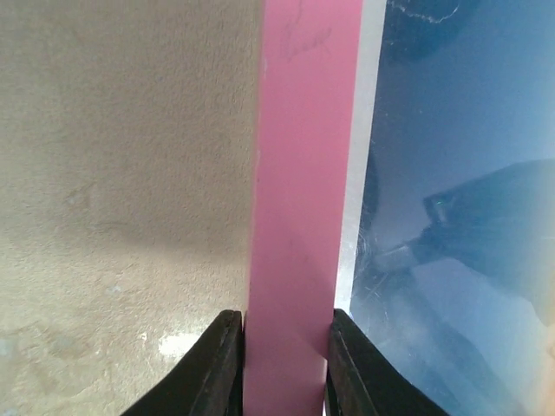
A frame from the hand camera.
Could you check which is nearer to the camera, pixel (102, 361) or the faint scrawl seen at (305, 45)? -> The faint scrawl seen at (305, 45)
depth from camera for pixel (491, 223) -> 14.1 centimeters
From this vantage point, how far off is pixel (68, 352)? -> 12.6 centimeters
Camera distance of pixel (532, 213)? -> 14.1 centimeters
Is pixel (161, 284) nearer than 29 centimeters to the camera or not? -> Yep
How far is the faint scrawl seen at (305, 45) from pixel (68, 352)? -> 13.4 centimeters
